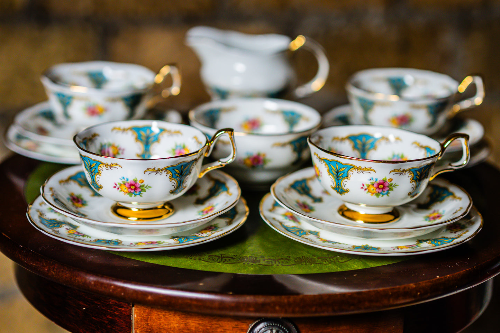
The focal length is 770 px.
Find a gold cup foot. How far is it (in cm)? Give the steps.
Position in the image: (143, 212)
Opposite edges: (112, 212), (173, 211)
Size in pixels = √((173 − 112)² + (212 − 211)²) = 61 px
True size ≈ 4.6 cm
Distance from the camera = focal length × true size ÷ size in pixels = 770 × 4.6 ÷ 61 = 58.1 cm
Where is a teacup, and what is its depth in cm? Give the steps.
Position in the image: (146, 163)
Opposite edges: (83, 168), (235, 156)
Size in pixels = √((235 − 83)² + (168 − 156)²) = 152 px
True size ≈ 11.4 cm
Distance from the camera = focal length × true size ÷ size in pixels = 770 × 11.4 ÷ 152 = 57.8 cm
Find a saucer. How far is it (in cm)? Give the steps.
Position in the image: (374, 246)
Opposite edges: (262, 217), (469, 240)
Size in pixels = √((469 − 262)² + (240 − 217)²) = 208 px
True size ≈ 15.1 cm
Distance from the camera = focal length × true size ÷ size in pixels = 770 × 15.1 ÷ 208 = 55.9 cm
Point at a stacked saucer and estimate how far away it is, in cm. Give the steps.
Position in the image: (121, 234)
Opposite edges: (27, 213), (246, 215)
Size in pixels = √((246 − 27)² + (215 − 213)²) = 219 px
True size ≈ 16.1 cm
Distance from the camera = focal length × true size ÷ size in pixels = 770 × 16.1 ÷ 219 = 56.6 cm
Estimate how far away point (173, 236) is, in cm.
55.4
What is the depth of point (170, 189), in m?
0.57
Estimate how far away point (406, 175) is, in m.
0.56
